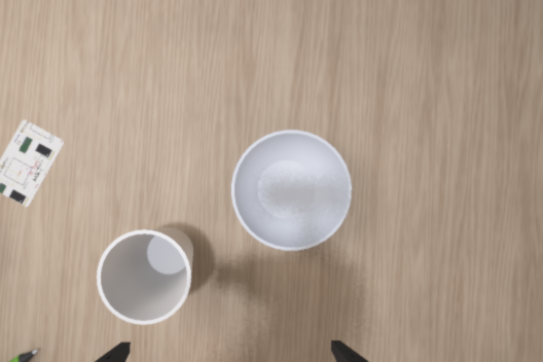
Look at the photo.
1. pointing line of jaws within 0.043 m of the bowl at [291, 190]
no
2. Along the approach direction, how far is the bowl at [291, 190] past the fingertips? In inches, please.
9.0 in
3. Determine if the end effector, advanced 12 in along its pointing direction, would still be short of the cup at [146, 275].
no
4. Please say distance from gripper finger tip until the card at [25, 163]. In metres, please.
0.347 m
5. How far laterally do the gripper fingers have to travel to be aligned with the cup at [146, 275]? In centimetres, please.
left by 9.0 cm
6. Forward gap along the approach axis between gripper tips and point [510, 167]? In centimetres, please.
23.0 cm
